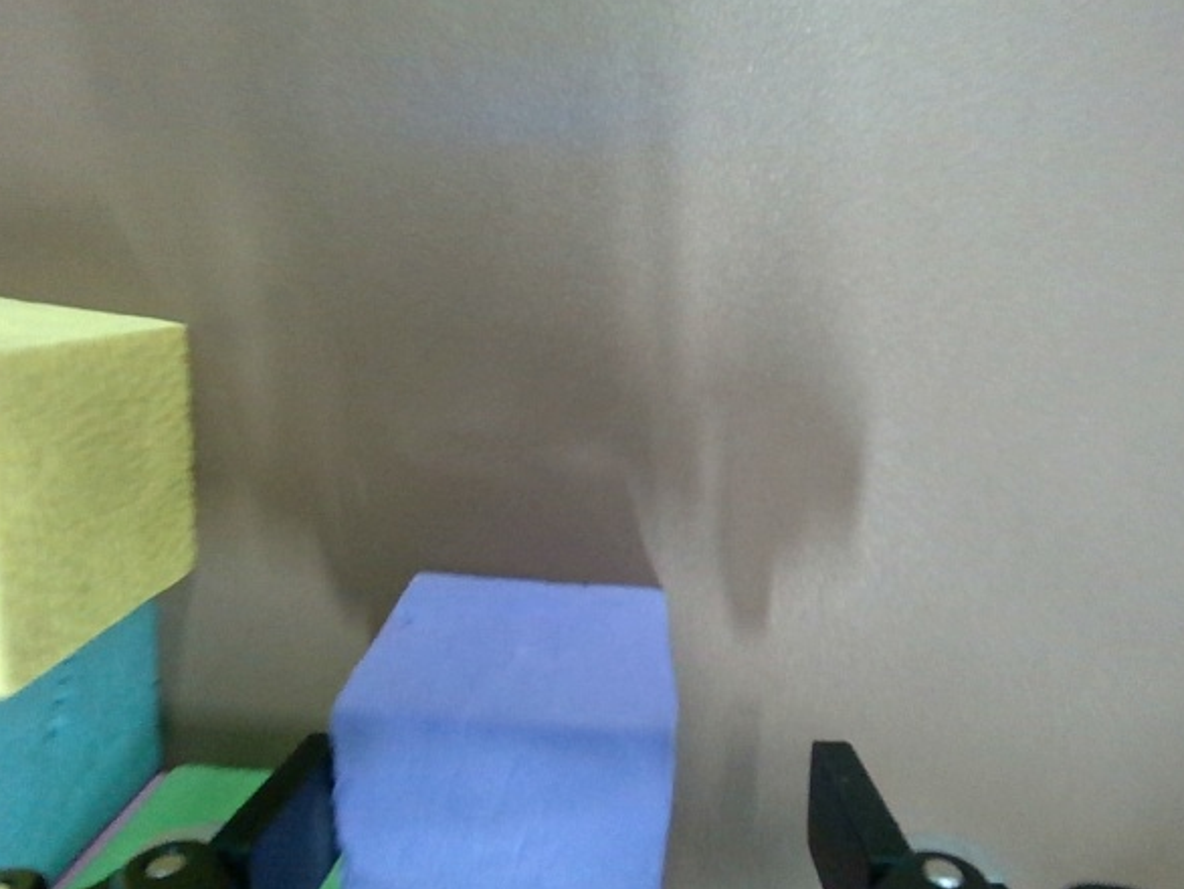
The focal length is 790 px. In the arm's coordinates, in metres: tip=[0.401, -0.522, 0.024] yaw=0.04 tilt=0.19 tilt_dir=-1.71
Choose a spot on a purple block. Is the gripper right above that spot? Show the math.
Purple block: pixel (508, 768)
Spot straight below the gripper: (581, 781)
Offset right in the picture ≈ -0.008 m
Offset up in the picture ≈ 0.025 m
Picture right, in the arm's axes = (cos(yaw), sin(yaw)) = (cos(0.04), sin(0.04)) = (0.999, 0.040)
Picture up, in the arm's axes = (-sin(yaw), cos(yaw)) = (-0.040, 0.999)
Move = offset right · picture right + offset up · picture up = -0.008 · (0.999, 0.040) + 0.025 · (-0.040, 0.999) = (-0.009, 0.025) m
Goal = tip + move = (0.401, -0.522) + (-0.009, 0.025) = (0.392, -0.497) m
Length of the move = √((-0.009)² + 0.025²) = 0.027 m
Lined up (within 0.02 m)? 0.027 ≥ 0.02, so no
